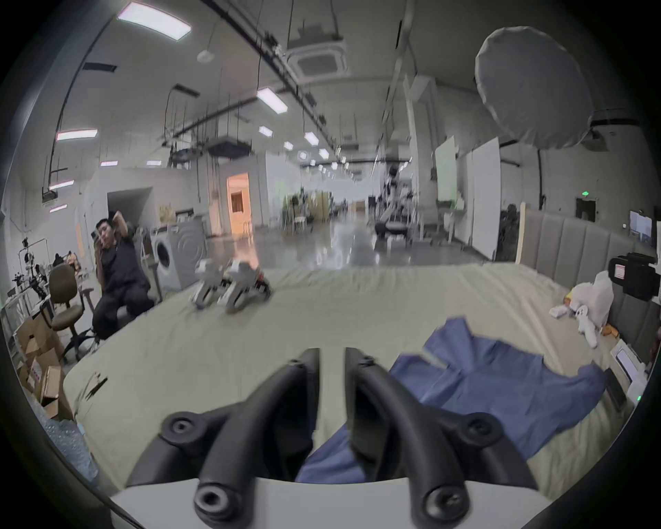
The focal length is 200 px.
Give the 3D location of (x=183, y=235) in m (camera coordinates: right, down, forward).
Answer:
(-1.830, -0.363, 1.966)

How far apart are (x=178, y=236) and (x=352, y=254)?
2635mm

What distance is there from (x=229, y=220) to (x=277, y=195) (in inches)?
82.99

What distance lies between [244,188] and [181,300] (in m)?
7.00

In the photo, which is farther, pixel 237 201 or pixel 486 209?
pixel 237 201

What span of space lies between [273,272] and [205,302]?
1.367 ft

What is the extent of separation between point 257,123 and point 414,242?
666.4 cm

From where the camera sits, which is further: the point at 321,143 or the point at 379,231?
the point at 321,143

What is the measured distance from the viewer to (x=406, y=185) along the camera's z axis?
626.8 centimetres

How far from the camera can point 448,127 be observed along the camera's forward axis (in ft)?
15.04

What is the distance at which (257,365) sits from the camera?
16.06 inches

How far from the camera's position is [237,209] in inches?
267.20

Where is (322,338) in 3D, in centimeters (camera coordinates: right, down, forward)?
(-2.2, 19.9, 50.7)

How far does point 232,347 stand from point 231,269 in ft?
1.07

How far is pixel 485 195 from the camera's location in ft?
7.37

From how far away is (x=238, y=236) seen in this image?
600.4 centimetres

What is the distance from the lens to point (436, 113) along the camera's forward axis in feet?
13.73

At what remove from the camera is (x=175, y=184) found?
16.930 feet

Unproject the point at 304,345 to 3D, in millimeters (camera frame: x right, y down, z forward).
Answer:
(-68, 210, 479)

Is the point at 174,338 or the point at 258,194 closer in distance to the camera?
the point at 174,338

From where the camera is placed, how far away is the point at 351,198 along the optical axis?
23.152ft

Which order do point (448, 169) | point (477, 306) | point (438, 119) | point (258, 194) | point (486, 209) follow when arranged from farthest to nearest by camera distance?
point (258, 194)
point (438, 119)
point (448, 169)
point (486, 209)
point (477, 306)

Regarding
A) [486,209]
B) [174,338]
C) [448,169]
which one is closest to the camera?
[174,338]
